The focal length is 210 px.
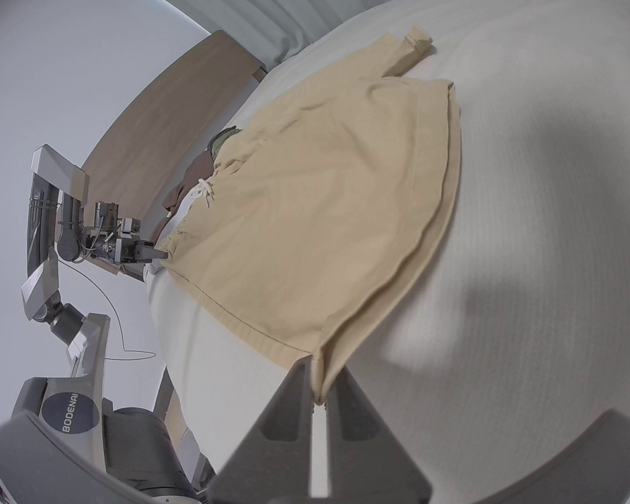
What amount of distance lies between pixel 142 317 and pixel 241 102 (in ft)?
4.286

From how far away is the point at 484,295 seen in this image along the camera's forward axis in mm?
75

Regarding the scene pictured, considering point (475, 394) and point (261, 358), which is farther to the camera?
point (261, 358)

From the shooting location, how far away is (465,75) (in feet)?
0.395

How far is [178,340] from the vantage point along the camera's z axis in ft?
0.818

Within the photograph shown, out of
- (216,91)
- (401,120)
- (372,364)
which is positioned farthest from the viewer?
(216,91)

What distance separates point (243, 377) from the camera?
14.6 centimetres

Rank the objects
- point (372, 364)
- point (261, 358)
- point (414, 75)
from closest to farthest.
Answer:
point (372, 364), point (261, 358), point (414, 75)

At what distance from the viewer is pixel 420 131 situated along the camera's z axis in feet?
0.342

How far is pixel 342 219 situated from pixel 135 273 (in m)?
1.118

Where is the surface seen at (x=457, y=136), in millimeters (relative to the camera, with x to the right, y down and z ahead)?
(85, -69, 101)

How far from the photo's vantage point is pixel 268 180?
0.199m

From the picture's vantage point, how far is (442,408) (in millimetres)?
67

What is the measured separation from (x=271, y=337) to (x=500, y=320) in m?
0.119

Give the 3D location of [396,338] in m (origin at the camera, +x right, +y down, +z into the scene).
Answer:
(0.039, 0.041, 0.093)

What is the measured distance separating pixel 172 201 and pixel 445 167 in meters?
0.723

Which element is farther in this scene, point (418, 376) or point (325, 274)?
point (325, 274)

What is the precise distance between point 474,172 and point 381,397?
127mm

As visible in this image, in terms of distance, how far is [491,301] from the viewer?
72mm

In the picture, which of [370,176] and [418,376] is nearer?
[418,376]

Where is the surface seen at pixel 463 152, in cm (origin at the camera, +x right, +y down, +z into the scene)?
(9.0, -6.0, 10.5)

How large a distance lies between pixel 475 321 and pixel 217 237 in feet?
0.812

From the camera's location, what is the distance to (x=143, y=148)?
778 mm
